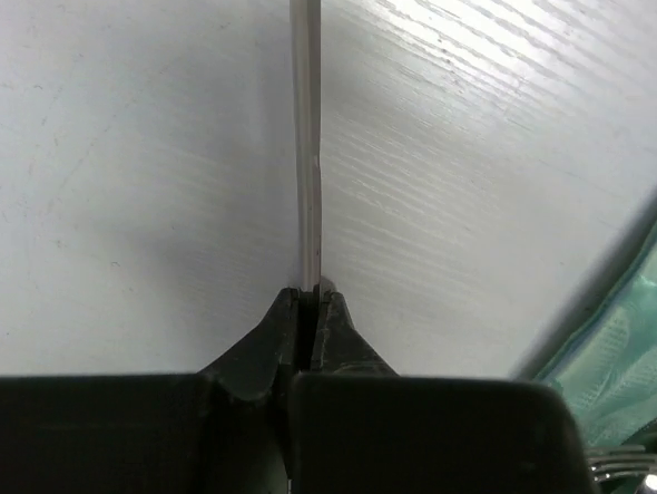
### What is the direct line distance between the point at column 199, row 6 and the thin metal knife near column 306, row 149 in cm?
about 4.6 cm

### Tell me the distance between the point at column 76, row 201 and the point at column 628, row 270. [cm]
about 17.8 cm

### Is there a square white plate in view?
no

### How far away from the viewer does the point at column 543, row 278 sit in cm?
about 14.6 cm

